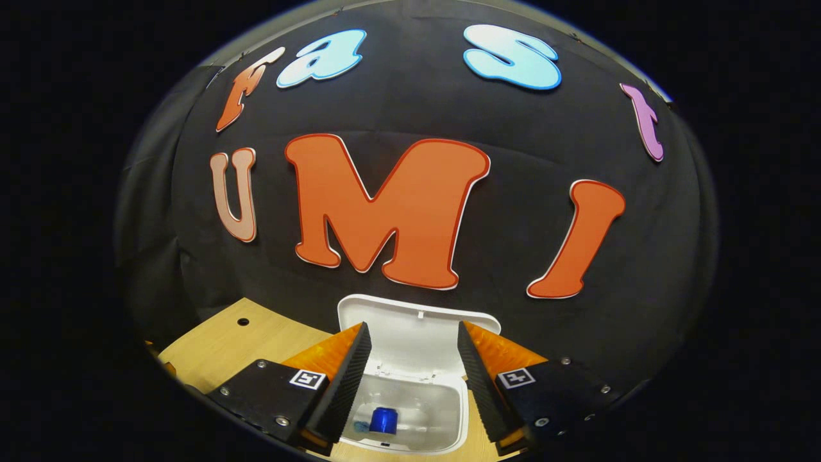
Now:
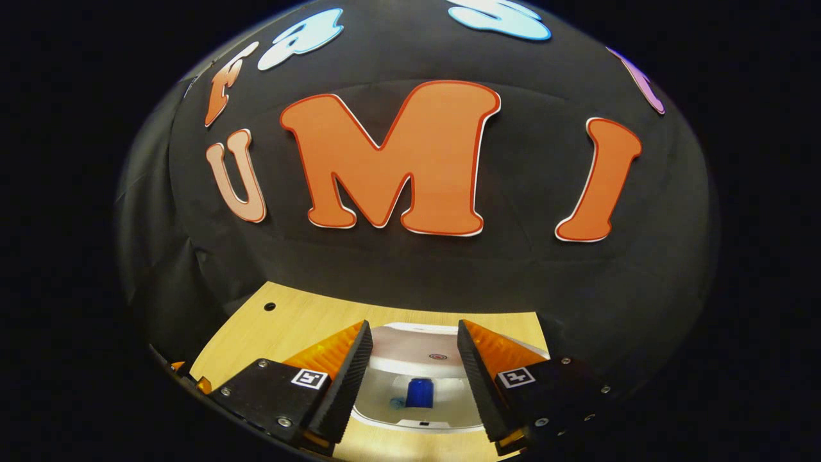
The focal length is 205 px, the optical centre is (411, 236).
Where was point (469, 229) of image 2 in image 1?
[445, 284]
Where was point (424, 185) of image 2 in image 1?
[408, 240]
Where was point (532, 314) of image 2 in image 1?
hidden
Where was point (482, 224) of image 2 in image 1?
[457, 280]
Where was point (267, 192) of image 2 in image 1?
[260, 216]
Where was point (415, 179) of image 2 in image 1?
[399, 235]
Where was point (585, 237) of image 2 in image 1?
[555, 294]
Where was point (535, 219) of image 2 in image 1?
[508, 277]
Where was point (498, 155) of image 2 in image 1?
[479, 218]
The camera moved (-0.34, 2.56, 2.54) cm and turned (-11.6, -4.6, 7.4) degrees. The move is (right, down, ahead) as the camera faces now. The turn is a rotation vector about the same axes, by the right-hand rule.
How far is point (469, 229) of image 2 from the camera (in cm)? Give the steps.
Match in image 1: (445, 284)
Lens distortion: small
With the camera's turn undone = (445, 284) rotated by (11.6, 4.6, -7.4) degrees = (464, 236)
Parallax in y = 236 - 229 = 7 px, too small to triangulate
Estimated depth ≈ 33.5 cm
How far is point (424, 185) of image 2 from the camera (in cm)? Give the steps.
Match in image 1: (408, 240)
Lens distortion: too large to triangulate
Estimated depth ≈ 29.6 cm
